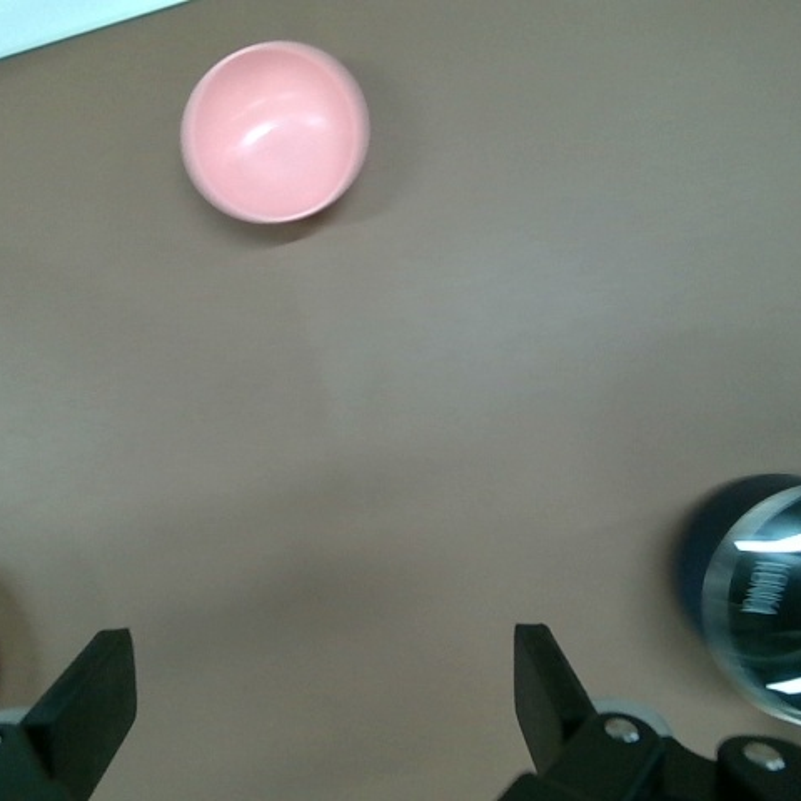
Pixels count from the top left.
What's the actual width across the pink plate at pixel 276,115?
Probably around 14.6 cm.
